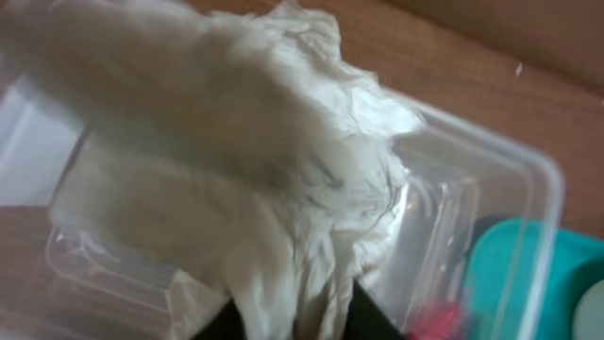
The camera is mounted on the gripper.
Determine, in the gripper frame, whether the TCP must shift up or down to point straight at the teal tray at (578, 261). Down.
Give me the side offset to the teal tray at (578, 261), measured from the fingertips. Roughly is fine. 25 cm to the right.
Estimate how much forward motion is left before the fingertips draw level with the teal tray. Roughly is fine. 14 cm.
